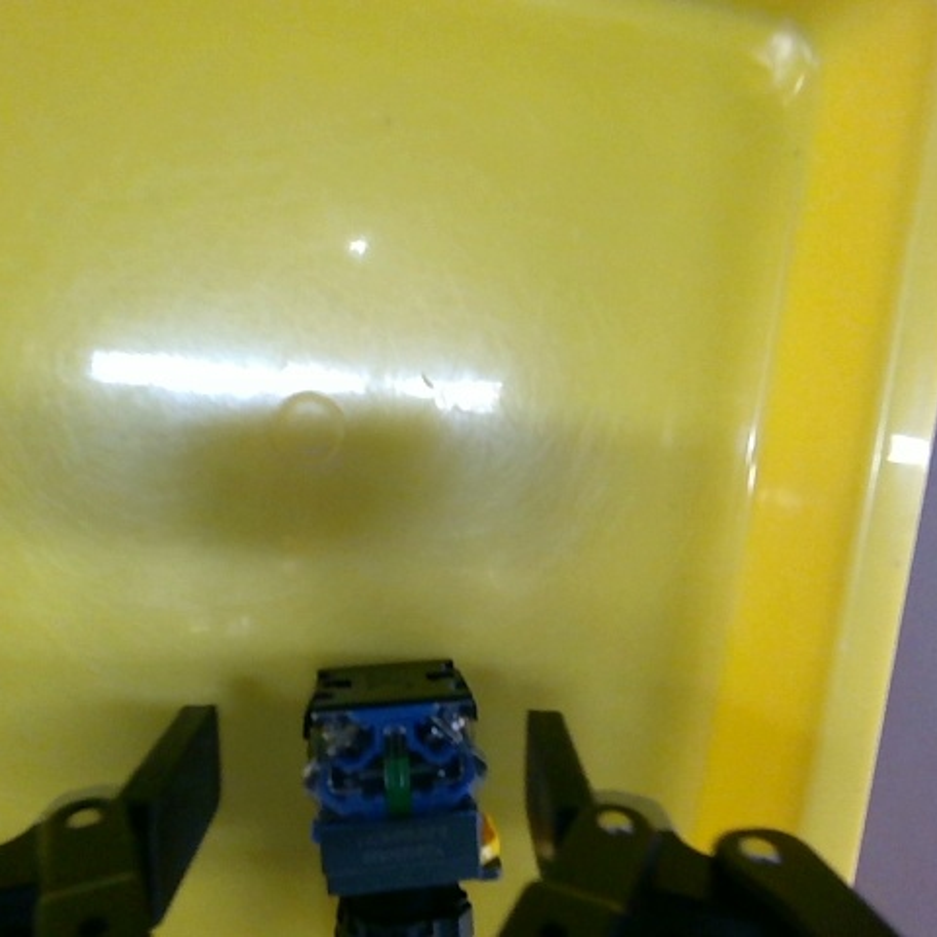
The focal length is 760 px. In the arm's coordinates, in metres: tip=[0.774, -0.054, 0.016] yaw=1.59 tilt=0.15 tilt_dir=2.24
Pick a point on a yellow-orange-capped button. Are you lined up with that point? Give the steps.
Yellow-orange-capped button: at (387, 783)
Where the gripper would land: (376, 746)
Error right in the image ≈ 0.001 m
Error up in the image ≈ -0.003 m
Image right, in the arm's axes = (cos(yaw), sin(yaw)) = (cos(1.59), sin(1.59)) = (-0.019, 1.000)
Image up, in the arm's axes = (-sin(yaw), cos(yaw)) = (-1.000, -0.019)
Move = error right * image right + error up * image up = 0.001 * (-0.019, 1.000) + (-0.003) * (-1.000, -0.019) = (0.003, 0.001) m
Target = tip + move = (0.774, -0.054) + (0.003, 0.001) = (0.777, -0.053) m
Distance to move = sqrt(0.003^2 + 0.001^2) = 0.003 m
Lined up (within 0.02 m)? 0.003 < 0.02, so yes
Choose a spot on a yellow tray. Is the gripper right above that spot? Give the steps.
Yellow tray: at (383, 293)
Where the gripper would land: (376, 746)
Error right in the image ≈ 0.004 m
Error up in the image ≈ 0.100 m
Image right, in the arm's axes = (cos(yaw), sin(yaw)) = (cos(1.59), sin(1.59)) = (-0.019, 1.000)
Image up, in the arm's axes = (-sin(yaw), cos(yaw)) = (-1.000, -0.019)
Move = error right * image right + error up * image up = 0.004 * (-0.019, 1.000) + 0.100 * (-1.000, -0.019) = (-0.100, 0.002) m
Target = tip + move = (0.774, -0.054) + (-0.100, 0.002) = (0.674, -0.052) m
Distance to move = sqrt((-0.100)^2 + 0.002^2) = 0.100 m
Lined up (within 0.02 m)? 0.100 >= 0.02, so no
